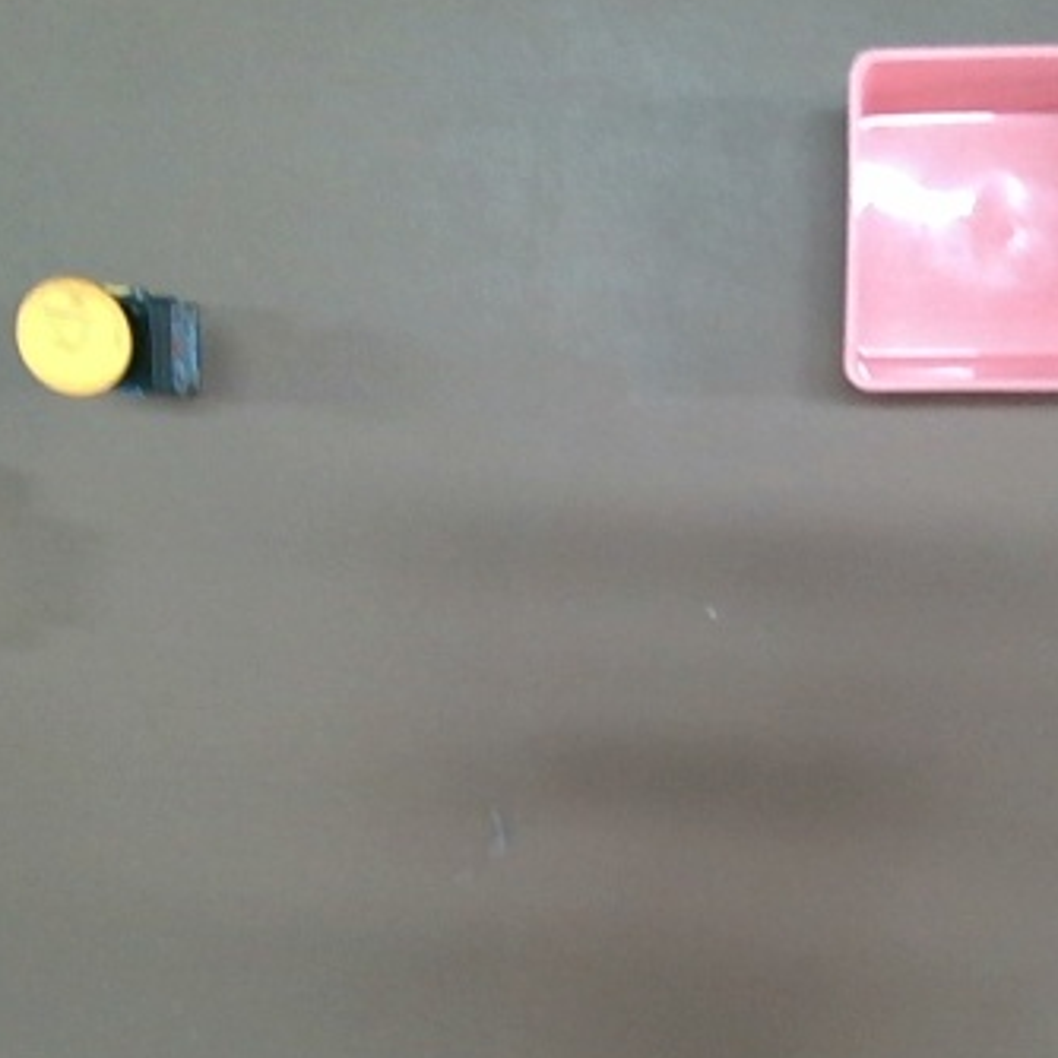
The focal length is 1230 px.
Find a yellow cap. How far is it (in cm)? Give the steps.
Pixel: (77, 337)
Endpoints: (17, 335), (131, 335)
Apparent size = 131 - 17 = 114 px
Real size ≈ 3.9 cm
Distance = focal length × real size / apparent size = 1230 × 3.9 / 114 = 42.1 cm
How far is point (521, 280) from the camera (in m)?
0.487
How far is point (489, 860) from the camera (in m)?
0.558
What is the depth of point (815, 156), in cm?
47.2
